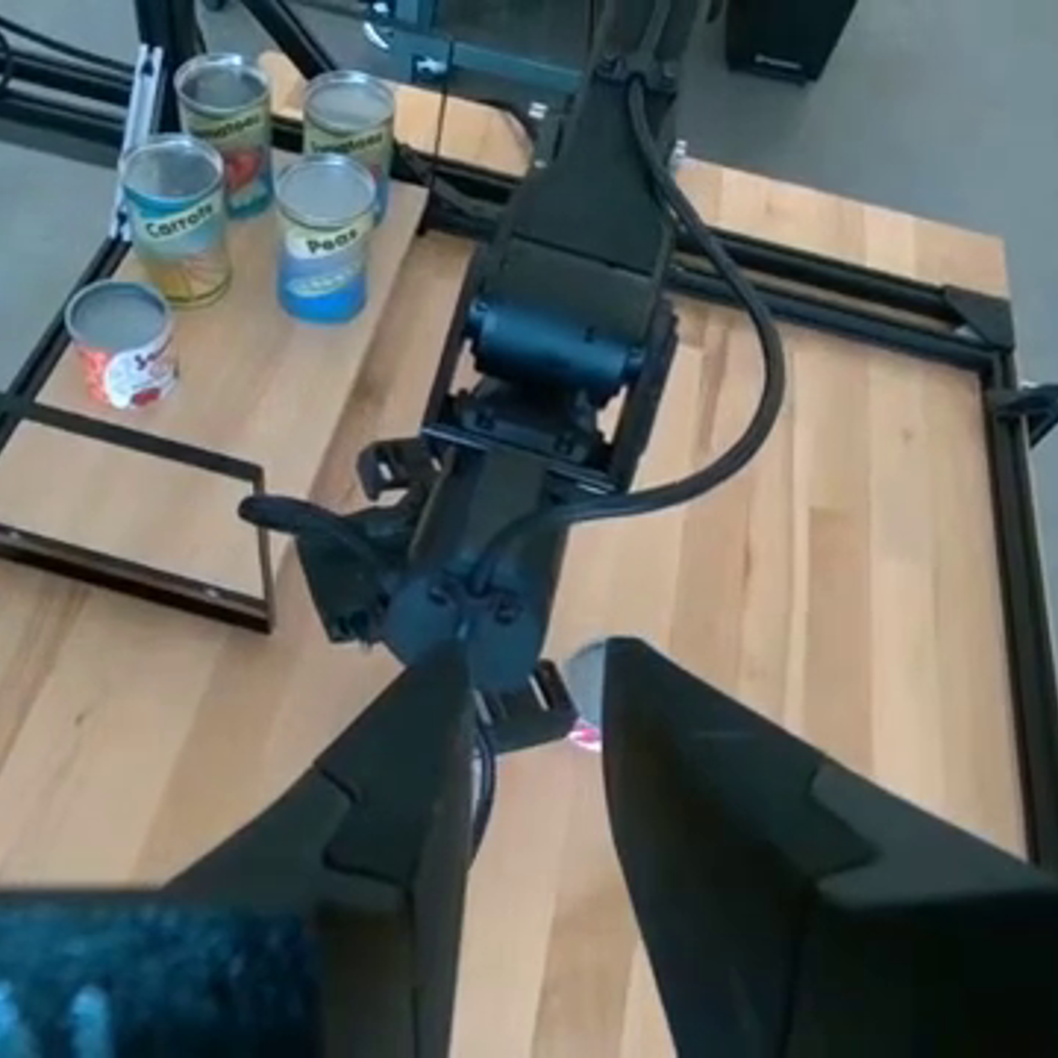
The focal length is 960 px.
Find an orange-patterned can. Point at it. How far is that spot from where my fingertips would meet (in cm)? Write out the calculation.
Where the fingertips would meet: pixel (533, 685), depth ~ 10.9 cm
Orange-patterned can: pixel (119, 318), depth ~ 61.8 cm
Forward = object depth - fingertip depth = 61.8 - 10.9 = 50.9 cm
Right of the fingertips ~ -21.9 cm
Down from the fingertips ~ -15.1 cm
Total distance = sqrt(forward**2 + right**2 + down**2) = sqrt(50.9**2 + (-21.9)**2 + (-15.1)**2) = 57.4 cm
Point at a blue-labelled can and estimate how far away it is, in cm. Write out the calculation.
Position in the image: (327, 186)
Edge pixels: (326, 157), (326, 321)
Size in pixels = 321 - 157 = 164 px
Physical size ~ 11.4 cm
Distance = focal length * physical size / size in pixels = 960 * 11.4 / 164 = 66.7 cm
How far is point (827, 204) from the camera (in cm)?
92.3
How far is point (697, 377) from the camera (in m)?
0.783
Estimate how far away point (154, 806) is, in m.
0.552
